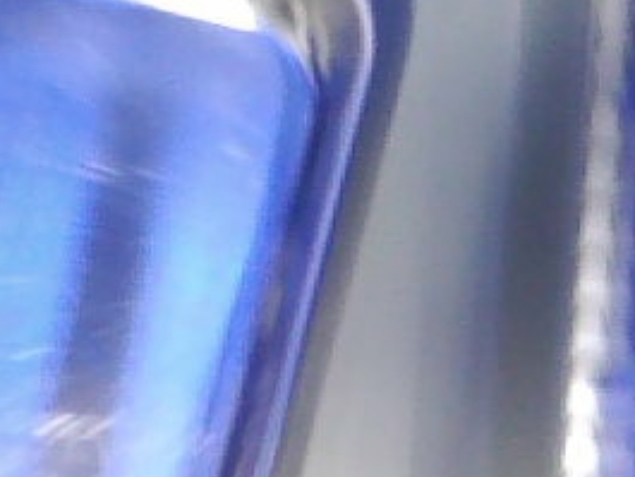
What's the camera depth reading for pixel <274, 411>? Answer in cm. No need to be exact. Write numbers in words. Twenty-two centimetres.
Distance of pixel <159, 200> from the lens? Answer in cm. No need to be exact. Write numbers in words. Twenty-four centimetres.
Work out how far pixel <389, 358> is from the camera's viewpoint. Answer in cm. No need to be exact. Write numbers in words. Twenty-three centimetres.
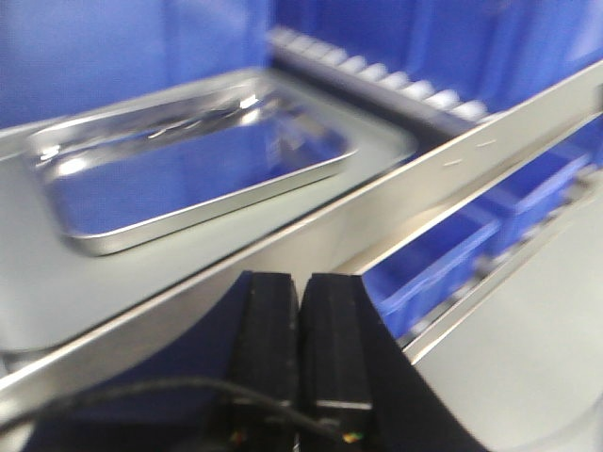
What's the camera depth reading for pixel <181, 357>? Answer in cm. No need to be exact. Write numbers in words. Eight centimetres.
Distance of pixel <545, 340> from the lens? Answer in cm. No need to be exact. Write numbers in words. One hundred twenty-one centimetres.
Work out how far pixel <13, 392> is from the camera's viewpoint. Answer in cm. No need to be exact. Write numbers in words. Twenty-two centimetres.
